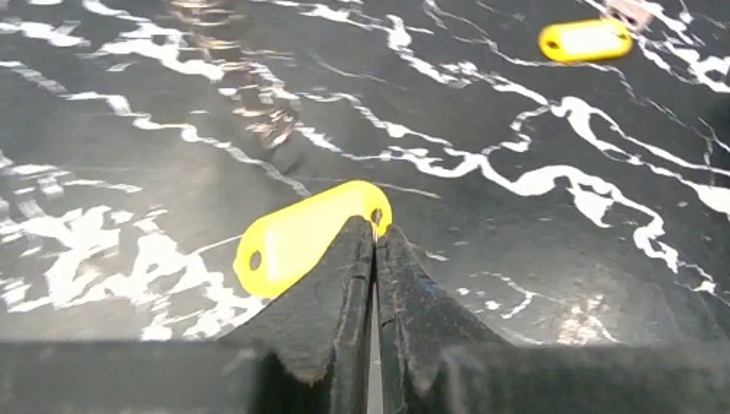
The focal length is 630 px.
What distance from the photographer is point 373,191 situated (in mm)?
158

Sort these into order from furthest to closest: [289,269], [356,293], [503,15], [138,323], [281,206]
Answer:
[503,15] > [281,206] > [138,323] > [289,269] > [356,293]

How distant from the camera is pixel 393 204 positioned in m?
0.285

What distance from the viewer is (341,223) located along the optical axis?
0.515 ft

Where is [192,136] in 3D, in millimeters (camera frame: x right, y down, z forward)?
(-81, -33, 297)

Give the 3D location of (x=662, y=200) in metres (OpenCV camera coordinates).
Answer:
(0.140, -0.003, 0.289)

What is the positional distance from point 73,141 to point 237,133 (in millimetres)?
76

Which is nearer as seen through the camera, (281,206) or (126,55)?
(281,206)

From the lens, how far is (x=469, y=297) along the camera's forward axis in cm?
26.9

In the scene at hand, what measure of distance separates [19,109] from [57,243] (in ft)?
0.249

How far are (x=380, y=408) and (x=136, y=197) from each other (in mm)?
140

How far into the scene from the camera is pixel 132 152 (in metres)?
0.292

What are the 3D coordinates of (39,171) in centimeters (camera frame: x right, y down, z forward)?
(-14.8, -1.6, 28.7)

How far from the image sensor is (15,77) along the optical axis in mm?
307

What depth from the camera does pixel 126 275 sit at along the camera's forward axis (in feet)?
0.881

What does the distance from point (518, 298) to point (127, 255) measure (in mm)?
168

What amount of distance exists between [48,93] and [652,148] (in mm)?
297

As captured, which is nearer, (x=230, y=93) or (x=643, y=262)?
(x=643, y=262)

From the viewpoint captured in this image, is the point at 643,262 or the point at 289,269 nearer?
the point at 289,269

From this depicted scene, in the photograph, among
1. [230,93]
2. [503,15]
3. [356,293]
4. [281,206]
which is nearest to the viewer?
[356,293]

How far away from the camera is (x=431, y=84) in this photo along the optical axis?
1.025 feet

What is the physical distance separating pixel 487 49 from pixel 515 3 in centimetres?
3.8

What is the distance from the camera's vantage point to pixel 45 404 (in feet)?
0.108
